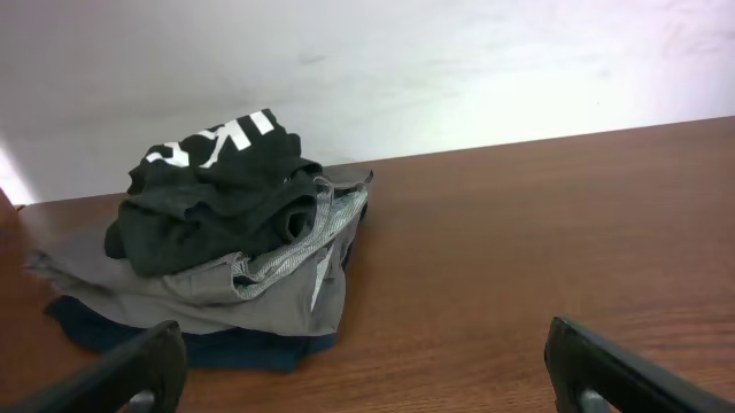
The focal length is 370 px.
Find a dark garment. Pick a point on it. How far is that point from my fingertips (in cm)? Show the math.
Where the fingertips would meet: at (365, 339), depth ≈ 9.5 cm
Dark garment: at (221, 201), depth ≈ 33.3 cm
Forward = object depth − fingertip depth = 33.3 − 9.5 = 23.8 cm
Right of the fingertips ≈ -13.1 cm
Down from the fingertips ≈ -3.9 cm
Total distance = √(forward² + right² + down²) = √(23.8² + (-13.1)² + (-3.9)²) = 27.4 cm
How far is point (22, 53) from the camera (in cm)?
52.1
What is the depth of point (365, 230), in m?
0.449
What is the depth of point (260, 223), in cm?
32.3
